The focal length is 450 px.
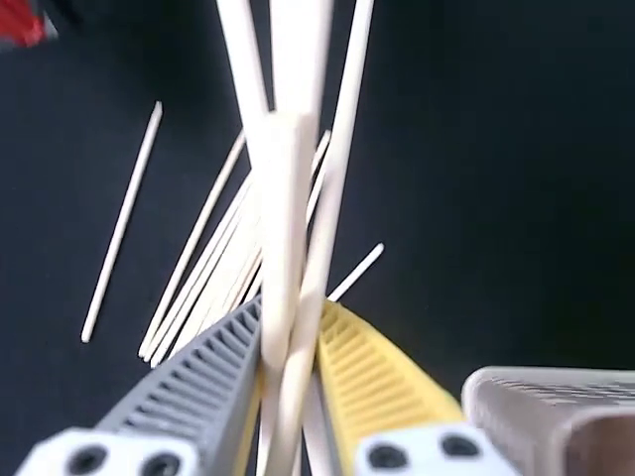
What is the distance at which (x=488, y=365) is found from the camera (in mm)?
325

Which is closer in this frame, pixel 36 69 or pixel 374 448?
pixel 374 448

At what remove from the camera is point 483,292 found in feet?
1.113

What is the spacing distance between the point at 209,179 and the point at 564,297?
0.308 meters

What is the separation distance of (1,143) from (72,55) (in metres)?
0.120

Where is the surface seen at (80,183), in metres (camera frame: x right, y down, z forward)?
(-0.230, -0.052, 0.439)

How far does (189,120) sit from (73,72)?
155 mm

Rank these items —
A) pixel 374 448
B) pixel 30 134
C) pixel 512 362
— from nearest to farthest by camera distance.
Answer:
pixel 374 448
pixel 512 362
pixel 30 134

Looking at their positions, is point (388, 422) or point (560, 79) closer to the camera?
point (388, 422)

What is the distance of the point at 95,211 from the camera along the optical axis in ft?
1.400

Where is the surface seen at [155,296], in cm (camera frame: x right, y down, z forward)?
(-14.1, 5.1, 39.1)

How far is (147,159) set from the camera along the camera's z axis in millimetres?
433

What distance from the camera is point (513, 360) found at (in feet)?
1.058

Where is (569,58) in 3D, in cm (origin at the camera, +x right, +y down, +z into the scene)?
(21.2, -15.1, 37.9)

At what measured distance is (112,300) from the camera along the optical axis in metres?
0.397

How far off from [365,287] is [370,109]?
161 millimetres

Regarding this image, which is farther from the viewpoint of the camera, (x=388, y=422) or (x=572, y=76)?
(x=572, y=76)

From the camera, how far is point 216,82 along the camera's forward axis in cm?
44.5

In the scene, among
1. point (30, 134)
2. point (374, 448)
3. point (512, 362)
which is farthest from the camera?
point (30, 134)

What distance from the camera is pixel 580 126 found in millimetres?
361

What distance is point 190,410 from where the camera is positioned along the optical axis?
88 millimetres

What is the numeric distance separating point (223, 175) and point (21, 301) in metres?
0.220

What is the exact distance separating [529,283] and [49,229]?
0.427m
